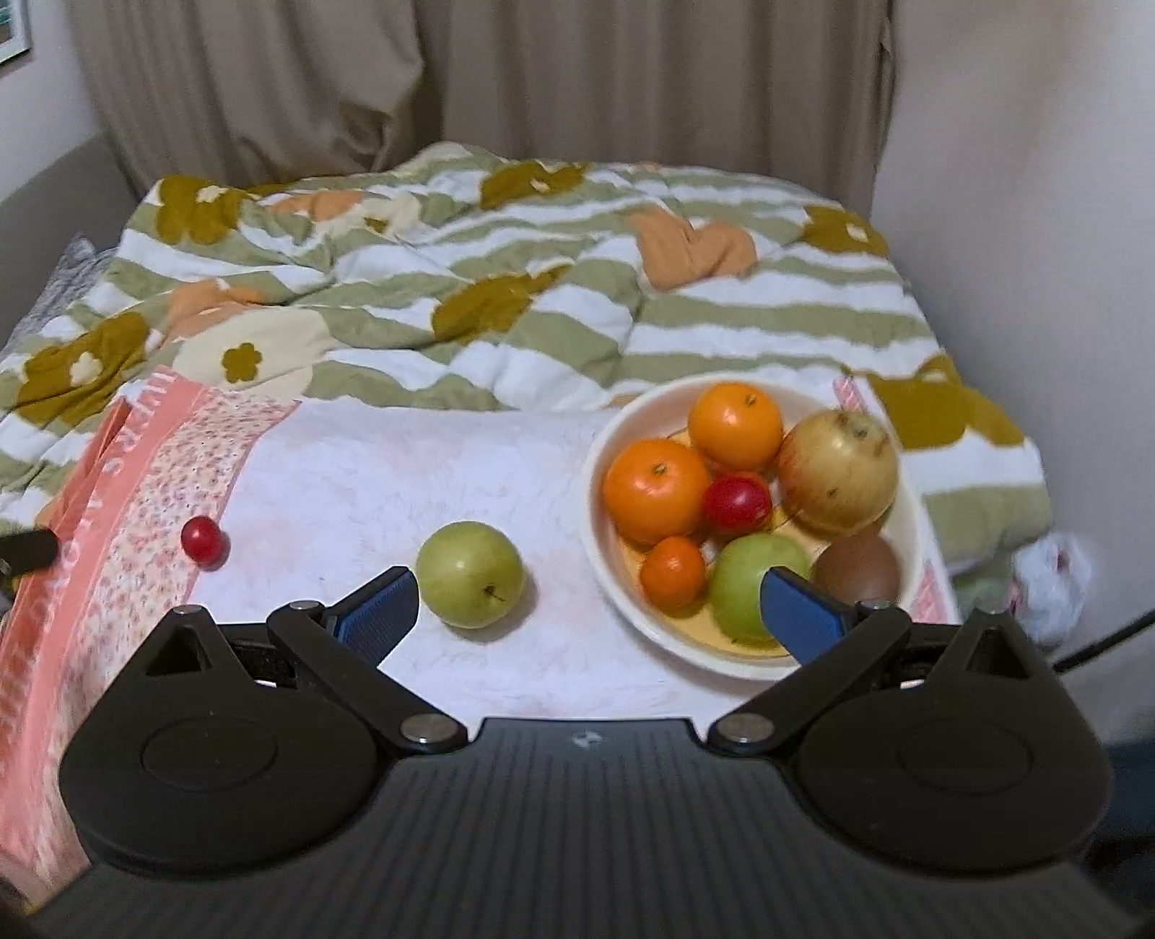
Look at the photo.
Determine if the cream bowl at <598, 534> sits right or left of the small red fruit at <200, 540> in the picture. Right.
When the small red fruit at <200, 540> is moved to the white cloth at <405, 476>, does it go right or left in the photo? Right.
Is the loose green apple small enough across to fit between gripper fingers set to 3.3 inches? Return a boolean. True
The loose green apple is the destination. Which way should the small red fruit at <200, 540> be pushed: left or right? Right.
